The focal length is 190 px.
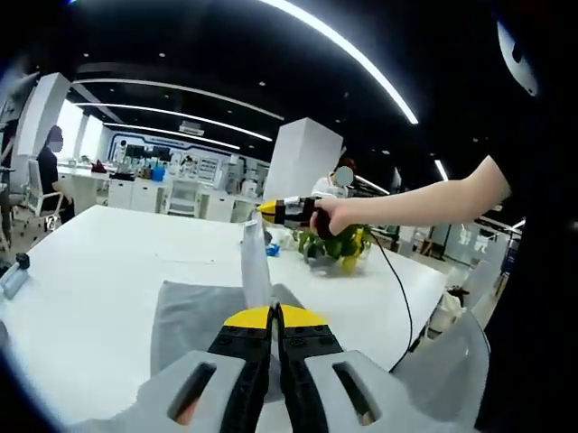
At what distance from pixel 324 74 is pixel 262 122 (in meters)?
2.537

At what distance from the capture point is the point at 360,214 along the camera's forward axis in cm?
32.6

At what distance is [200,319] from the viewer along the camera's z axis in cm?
32.9

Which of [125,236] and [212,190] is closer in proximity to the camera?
[125,236]

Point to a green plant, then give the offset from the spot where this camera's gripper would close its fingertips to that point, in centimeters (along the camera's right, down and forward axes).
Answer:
[336, 244], offset (23.4, 5.3, 65.2)

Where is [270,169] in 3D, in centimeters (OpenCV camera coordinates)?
(-25.0, -115.8, 429.6)

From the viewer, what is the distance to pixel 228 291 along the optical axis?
0.468 metres

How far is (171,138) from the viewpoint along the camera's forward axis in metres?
4.704

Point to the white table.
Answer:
[99, 271]

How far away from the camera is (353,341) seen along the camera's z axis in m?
0.360

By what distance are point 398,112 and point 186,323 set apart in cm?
351.3

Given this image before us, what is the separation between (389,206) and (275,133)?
202.63 inches

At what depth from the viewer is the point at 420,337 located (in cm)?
79.1

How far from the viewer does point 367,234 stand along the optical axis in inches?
33.07

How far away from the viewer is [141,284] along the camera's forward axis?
0.357m

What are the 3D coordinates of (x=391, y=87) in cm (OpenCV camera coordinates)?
(120.2, -144.4, 144.4)

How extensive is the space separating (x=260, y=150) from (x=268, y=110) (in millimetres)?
1927

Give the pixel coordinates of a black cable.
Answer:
(405,297)

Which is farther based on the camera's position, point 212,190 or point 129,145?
point 129,145

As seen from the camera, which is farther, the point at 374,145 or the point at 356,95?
the point at 374,145

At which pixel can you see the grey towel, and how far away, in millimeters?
[194,316], 334 millimeters
